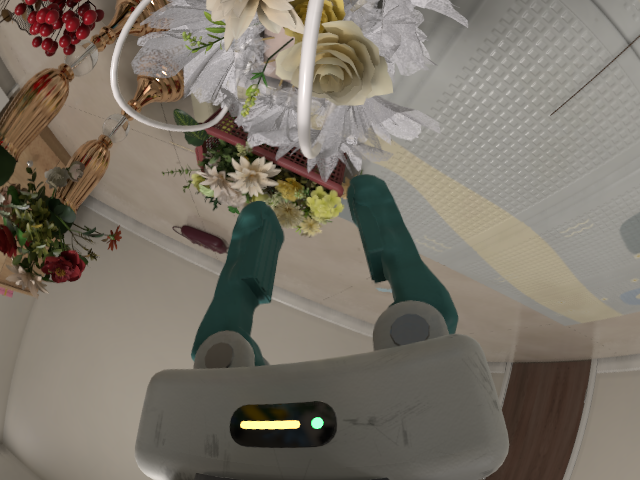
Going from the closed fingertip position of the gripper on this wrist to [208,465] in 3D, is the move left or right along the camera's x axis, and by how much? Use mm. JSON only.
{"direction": "left", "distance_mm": 17}

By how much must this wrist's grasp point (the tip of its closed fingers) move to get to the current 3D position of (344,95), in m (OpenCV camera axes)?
(0.021, -0.096, 0.076)

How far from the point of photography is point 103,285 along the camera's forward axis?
5.770 feet

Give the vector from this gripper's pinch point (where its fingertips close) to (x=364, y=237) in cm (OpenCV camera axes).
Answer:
(1.7, 1.2, -3.1)

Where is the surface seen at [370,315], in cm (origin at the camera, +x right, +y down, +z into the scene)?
(33.8, 50.5, 187.8)

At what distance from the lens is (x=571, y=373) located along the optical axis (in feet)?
4.354

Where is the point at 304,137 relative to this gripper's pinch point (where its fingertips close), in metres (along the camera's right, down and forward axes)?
(-0.006, -0.043, 0.028)

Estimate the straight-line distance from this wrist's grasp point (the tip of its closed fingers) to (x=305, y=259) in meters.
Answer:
1.154

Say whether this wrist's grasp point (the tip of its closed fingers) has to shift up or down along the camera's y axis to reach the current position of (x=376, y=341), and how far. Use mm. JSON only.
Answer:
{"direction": "down", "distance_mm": 36}

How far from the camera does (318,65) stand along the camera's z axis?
7.40 inches

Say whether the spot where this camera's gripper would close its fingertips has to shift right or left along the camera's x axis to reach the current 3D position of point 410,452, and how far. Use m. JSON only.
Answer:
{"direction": "right", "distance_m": 0.016}

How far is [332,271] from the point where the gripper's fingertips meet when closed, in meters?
1.179

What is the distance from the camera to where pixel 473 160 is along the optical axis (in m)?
0.438

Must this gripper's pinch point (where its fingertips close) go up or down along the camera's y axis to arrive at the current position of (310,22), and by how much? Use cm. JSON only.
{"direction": "up", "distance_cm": 8.4}

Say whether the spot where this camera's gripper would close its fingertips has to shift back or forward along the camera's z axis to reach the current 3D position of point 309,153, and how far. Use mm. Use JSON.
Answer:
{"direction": "forward", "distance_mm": 57}

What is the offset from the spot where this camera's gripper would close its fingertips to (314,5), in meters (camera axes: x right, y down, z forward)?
(0.000, -0.092, -0.023)

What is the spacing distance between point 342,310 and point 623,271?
1757mm

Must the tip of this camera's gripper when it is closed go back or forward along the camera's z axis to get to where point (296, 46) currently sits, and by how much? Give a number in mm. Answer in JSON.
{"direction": "forward", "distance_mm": 50}

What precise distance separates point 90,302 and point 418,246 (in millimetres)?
2262

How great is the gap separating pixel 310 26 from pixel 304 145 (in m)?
0.069
